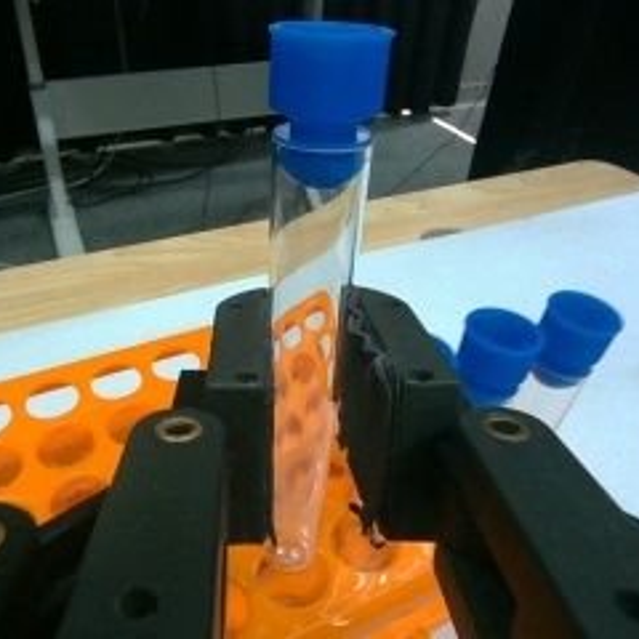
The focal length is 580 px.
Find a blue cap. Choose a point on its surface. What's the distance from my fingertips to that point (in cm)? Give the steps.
Where the fingertips would meet: at (302, 358), depth ≈ 11.4 cm
Blue cap: at (501, 339), depth ≈ 12.2 cm
Ahead = object depth - fingertip depth = 12.2 - 11.4 = 0.8 cm
Right of the fingertips ≈ 4.3 cm
Down from the fingertips ≈ -0.3 cm
Straight-line distance = √(ahead² + right² + down²) = √(0.8² + 4.3² + (-0.3)²) = 4.4 cm
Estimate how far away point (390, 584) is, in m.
0.151
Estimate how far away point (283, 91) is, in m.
0.065
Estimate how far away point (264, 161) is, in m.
2.058
